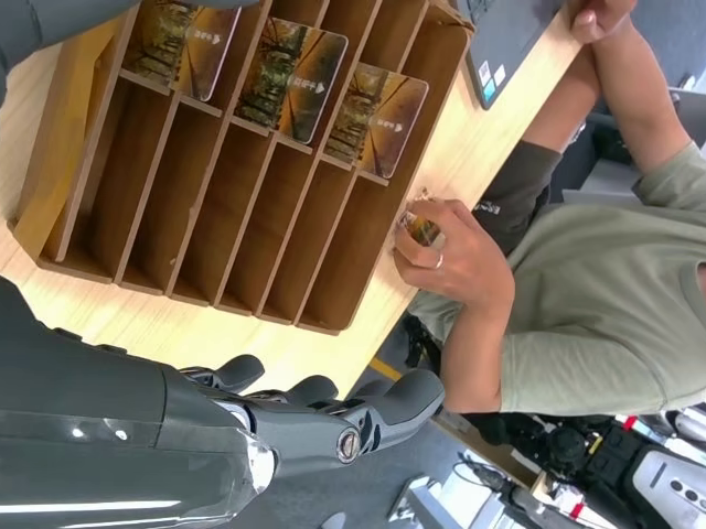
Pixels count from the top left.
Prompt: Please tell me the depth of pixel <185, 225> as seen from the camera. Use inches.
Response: It's 10 in away.

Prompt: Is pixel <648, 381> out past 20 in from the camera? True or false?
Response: true

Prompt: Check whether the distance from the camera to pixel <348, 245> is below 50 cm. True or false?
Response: true

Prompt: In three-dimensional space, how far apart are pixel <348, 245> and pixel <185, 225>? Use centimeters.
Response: ~10 cm

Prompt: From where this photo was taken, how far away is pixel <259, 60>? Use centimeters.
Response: Roughly 25 cm.

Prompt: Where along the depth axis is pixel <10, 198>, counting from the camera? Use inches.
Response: Its depth is about 10 in.

